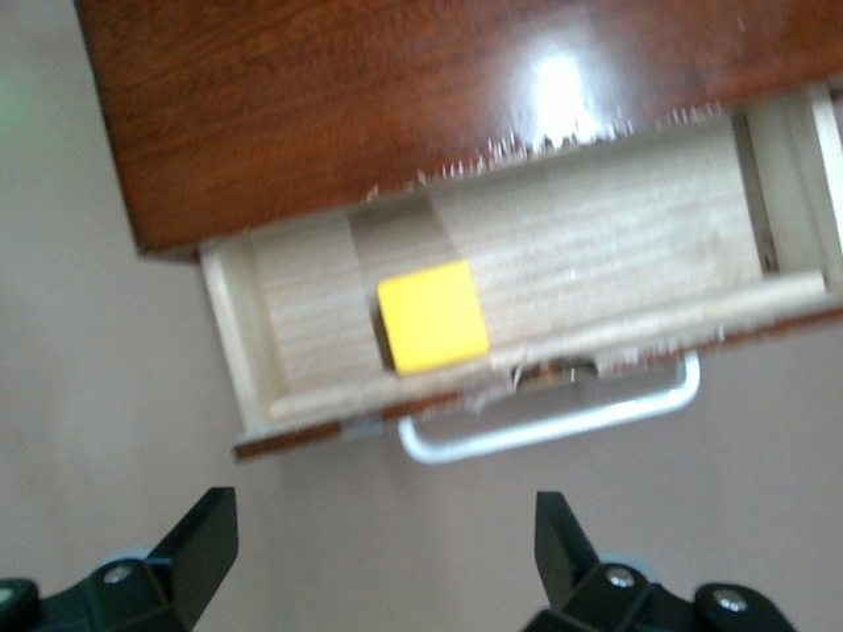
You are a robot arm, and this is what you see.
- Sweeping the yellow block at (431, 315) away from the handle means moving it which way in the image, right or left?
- Left
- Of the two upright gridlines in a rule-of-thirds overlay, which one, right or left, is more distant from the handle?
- Left
